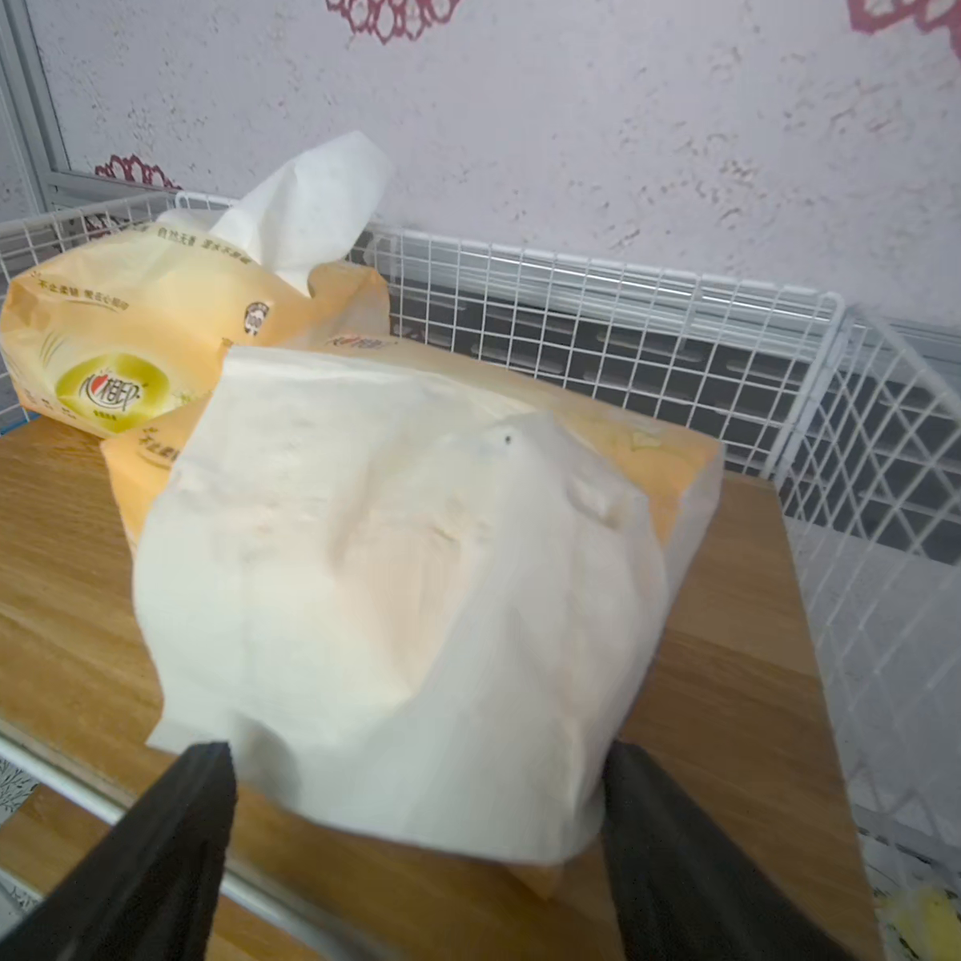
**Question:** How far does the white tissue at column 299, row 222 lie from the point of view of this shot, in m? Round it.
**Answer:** around 0.21 metres

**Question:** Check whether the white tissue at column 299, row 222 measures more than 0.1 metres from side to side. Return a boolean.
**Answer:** false

